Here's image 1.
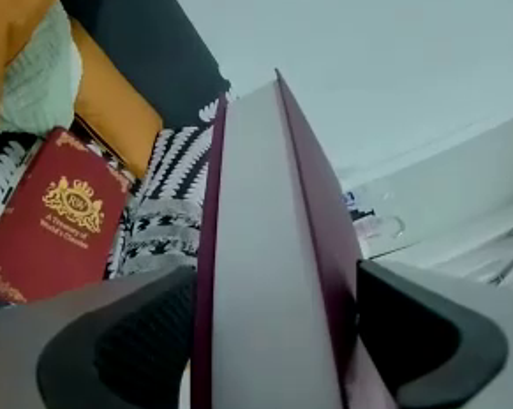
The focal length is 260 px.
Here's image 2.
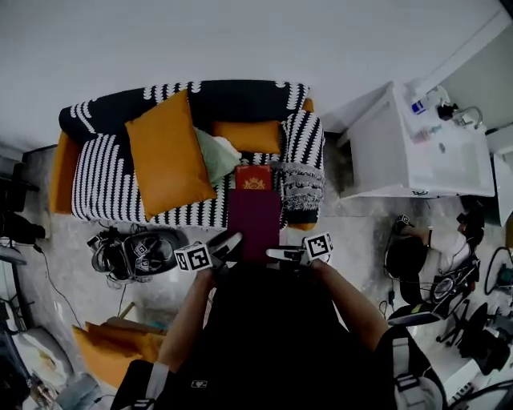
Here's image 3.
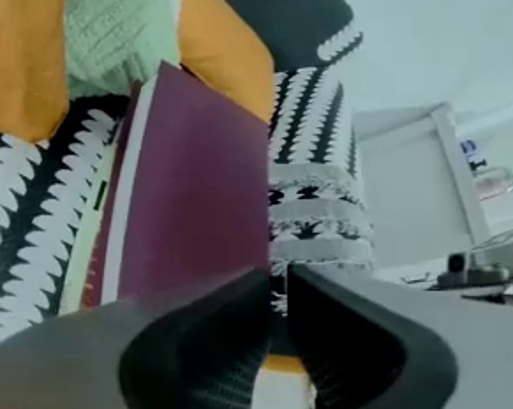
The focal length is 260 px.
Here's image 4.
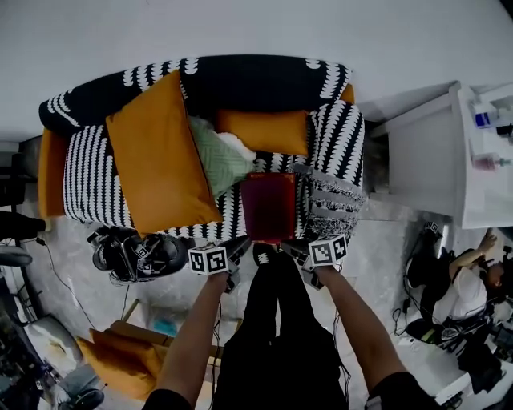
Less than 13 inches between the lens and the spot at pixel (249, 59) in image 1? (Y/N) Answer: N.
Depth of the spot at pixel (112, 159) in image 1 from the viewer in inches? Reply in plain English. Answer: About 23.2 inches.
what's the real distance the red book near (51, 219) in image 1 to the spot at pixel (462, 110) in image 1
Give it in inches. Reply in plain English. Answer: Around 52.2 inches.
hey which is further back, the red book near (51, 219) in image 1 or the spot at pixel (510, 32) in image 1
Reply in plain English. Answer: The spot at pixel (510, 32) in image 1 is more distant.
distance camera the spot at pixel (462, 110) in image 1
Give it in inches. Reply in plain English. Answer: It's about 34.1 inches away.
